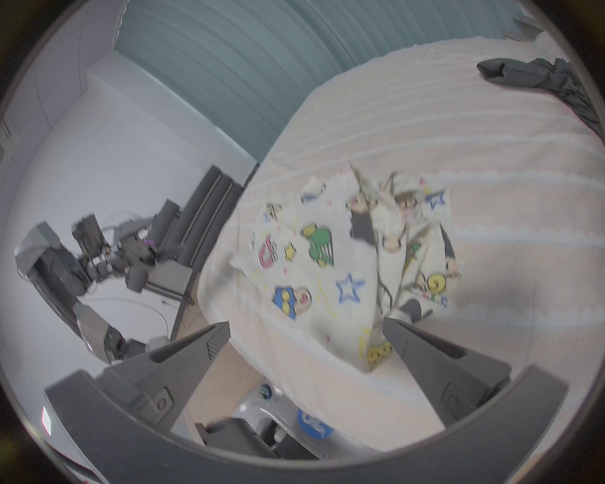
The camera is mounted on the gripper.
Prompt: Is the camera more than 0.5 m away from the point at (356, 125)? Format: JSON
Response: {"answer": false}

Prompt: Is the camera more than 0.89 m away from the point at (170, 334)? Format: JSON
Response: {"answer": true}

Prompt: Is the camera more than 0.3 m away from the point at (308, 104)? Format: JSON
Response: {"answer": true}

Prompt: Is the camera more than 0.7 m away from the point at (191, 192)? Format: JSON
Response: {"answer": true}

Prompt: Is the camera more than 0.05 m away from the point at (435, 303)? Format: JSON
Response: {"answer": true}

